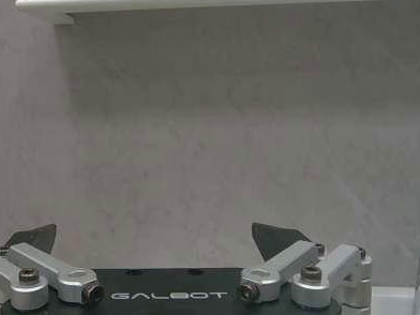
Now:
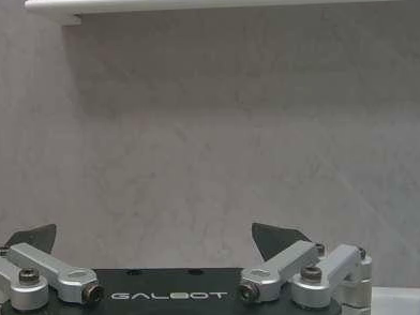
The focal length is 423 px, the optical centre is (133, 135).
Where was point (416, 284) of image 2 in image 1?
[406, 283]
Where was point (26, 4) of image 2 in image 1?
[17, 3]
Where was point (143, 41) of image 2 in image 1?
[136, 40]
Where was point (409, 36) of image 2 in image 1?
[402, 36]
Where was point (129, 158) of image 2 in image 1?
[122, 157]
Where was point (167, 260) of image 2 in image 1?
[161, 260]
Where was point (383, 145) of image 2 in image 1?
[376, 144]
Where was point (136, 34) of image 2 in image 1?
[129, 34]
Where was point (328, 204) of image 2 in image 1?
[321, 203]
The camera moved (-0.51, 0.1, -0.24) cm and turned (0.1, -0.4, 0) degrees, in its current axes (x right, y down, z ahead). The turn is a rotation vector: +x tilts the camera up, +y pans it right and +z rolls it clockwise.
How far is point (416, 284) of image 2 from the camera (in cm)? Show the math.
Match in image 1: (406, 283)
Lens distortion: small
With the camera's turn undone = (406, 283) rotated by (-0.1, 0.4, 0) degrees = (410, 285)
Disparity in x = 410 - 416 = -6 px, too small to triangulate
Depth ~ 55.4 cm
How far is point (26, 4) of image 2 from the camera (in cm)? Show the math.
Match in image 1: (17, 3)
Lens distortion: small
With the camera's turn undone = (17, 3) rotated by (-0.1, 0.4, 0) degrees = (20, 4)
Disparity in x = 20 - 26 = -6 px, too small to triangulate
Depth ~ 45.4 cm
